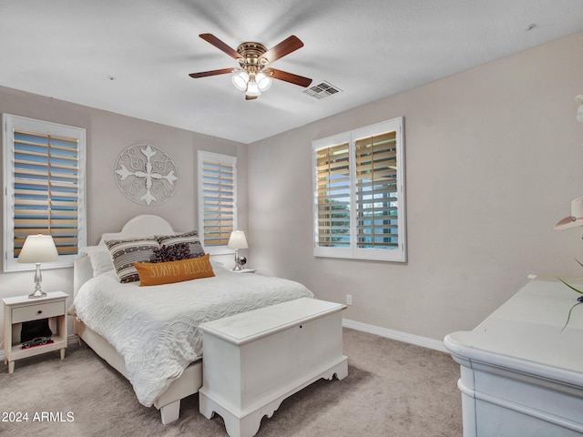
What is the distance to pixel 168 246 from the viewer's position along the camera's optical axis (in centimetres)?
333

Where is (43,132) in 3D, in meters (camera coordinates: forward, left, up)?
(3.17, 2.51, 0.87)

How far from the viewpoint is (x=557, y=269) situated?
236 cm

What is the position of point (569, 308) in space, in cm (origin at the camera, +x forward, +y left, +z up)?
(122, -108, -35)

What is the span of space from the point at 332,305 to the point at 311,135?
244cm

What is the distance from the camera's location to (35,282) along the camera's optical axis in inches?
115

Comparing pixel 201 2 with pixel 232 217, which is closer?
pixel 201 2

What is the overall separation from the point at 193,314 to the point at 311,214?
2.34 m

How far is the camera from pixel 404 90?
10.4ft

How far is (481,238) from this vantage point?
2.71 metres

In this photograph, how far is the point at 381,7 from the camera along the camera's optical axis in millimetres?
1960

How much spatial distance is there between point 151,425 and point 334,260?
98.3 inches

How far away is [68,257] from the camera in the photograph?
3.28 m

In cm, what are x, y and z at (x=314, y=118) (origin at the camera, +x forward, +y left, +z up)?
(398, -30, 127)

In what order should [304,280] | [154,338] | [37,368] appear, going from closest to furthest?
[154,338] → [37,368] → [304,280]

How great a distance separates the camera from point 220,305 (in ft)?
7.32

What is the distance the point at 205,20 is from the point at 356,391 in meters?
2.74

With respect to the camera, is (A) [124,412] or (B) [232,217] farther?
(B) [232,217]

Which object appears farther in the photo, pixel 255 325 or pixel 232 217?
pixel 232 217

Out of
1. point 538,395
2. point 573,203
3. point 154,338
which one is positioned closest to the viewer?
point 538,395

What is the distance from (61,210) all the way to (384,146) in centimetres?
344

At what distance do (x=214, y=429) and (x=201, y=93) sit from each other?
2.86m

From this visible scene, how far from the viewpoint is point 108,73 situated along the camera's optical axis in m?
2.73
